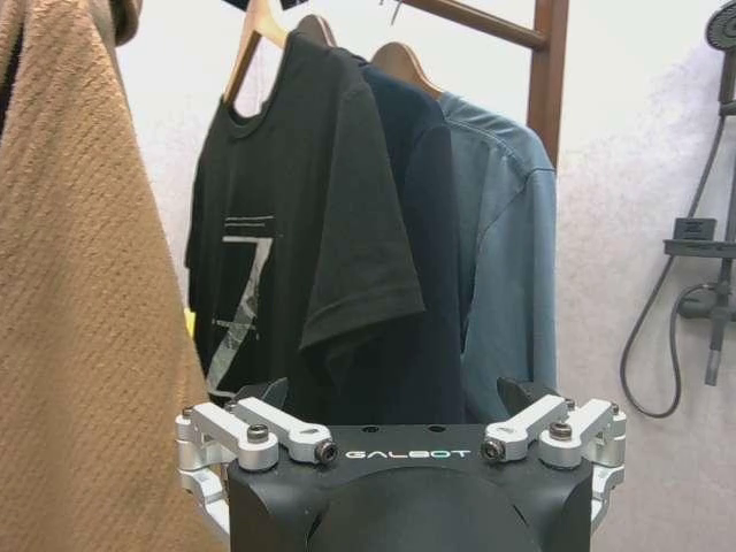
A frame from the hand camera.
How far into the scene is the spot at 650,202, counting from the camera, in centimeters?
130
Which sits in front relative to the camera, the spot at 623,375 or the spot at 107,136?
spot at 107,136
Camera-to-spot at 677,508 range, in centimeters?
130
Camera distance of the spot at 708,311, in centimeters?
118
From the camera, how far is the spot at 642,158, in centimeters?
130
